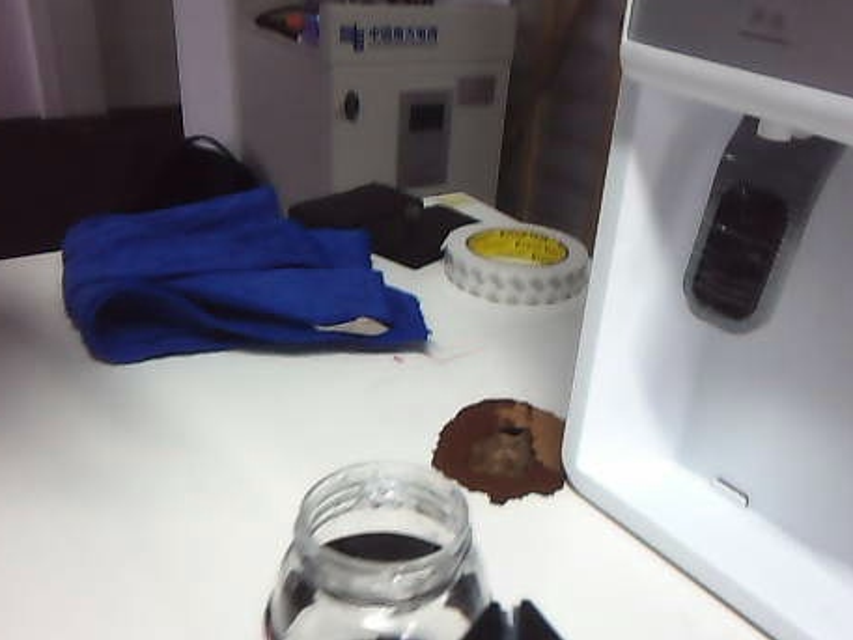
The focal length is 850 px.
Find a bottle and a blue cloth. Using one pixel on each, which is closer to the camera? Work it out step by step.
Bottle: pixel (377, 594), depth ≈ 20.2 cm
Blue cloth: pixel (215, 273), depth ≈ 54.9 cm
Depths: 20.2 < 54.9
Answer: bottle
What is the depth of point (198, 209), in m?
0.64
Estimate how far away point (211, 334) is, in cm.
52.4
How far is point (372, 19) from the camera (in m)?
1.62
